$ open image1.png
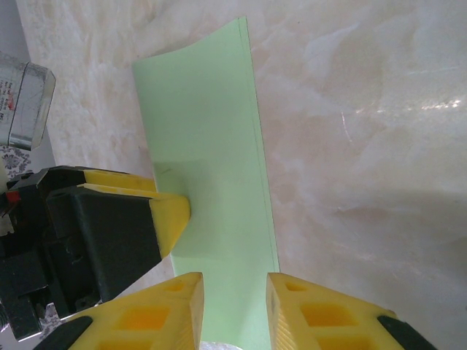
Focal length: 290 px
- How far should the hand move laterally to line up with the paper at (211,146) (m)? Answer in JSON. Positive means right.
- {"right_m": -0.013}
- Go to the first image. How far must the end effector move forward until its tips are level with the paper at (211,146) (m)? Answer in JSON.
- {"result_m": 0.092}
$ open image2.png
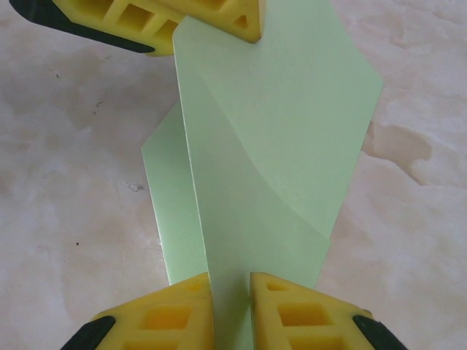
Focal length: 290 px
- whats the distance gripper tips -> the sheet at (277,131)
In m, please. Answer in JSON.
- {"result_m": 0.059}
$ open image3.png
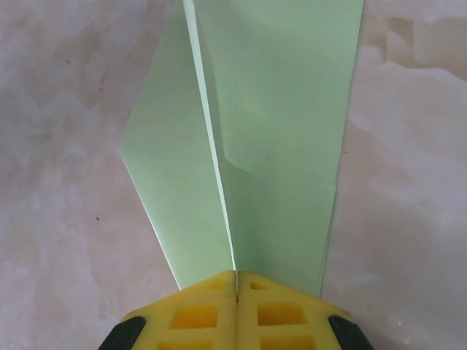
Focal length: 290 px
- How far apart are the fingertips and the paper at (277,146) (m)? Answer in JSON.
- {"result_m": 0.054}
